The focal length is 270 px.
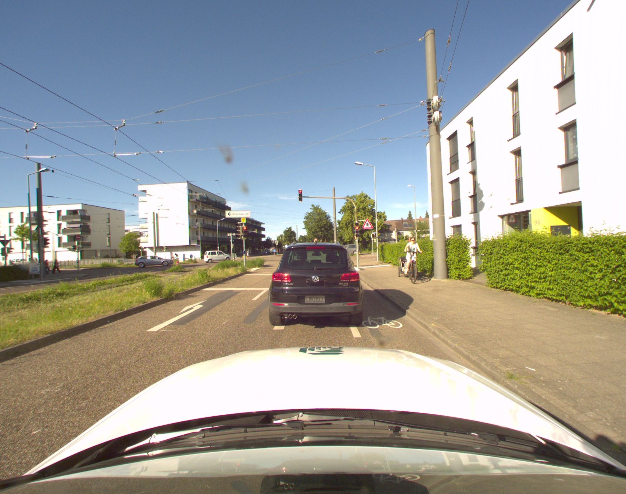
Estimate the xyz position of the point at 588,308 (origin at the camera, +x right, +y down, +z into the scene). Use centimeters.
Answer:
(558, 123, 538)

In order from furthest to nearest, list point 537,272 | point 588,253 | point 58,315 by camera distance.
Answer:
point 537,272
point 58,315
point 588,253

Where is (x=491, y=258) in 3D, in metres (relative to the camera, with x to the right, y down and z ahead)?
(5.35, 0.35, 7.97)

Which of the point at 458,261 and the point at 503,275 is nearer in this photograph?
the point at 503,275

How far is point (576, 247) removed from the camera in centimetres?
538

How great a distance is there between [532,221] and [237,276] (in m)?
13.9

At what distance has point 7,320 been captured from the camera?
6.16m

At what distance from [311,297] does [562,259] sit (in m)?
5.57

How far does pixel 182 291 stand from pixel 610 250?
1072cm

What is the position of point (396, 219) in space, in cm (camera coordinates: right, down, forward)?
(2367, -775, 7582)

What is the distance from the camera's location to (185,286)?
10272 mm

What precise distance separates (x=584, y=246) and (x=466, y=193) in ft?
36.7

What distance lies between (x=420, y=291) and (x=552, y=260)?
3.22 m

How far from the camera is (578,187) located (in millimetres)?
8726

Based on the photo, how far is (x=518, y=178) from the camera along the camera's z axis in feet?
38.3

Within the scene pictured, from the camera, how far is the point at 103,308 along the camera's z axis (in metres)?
6.62

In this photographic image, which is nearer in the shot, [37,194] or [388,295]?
[388,295]

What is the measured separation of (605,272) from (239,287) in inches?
402

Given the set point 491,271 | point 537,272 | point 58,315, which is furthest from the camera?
point 491,271

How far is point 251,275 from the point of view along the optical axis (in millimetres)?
15560

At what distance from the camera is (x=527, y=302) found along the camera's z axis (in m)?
6.02

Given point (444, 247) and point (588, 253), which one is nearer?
point (588, 253)

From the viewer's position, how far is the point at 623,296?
4.59 metres
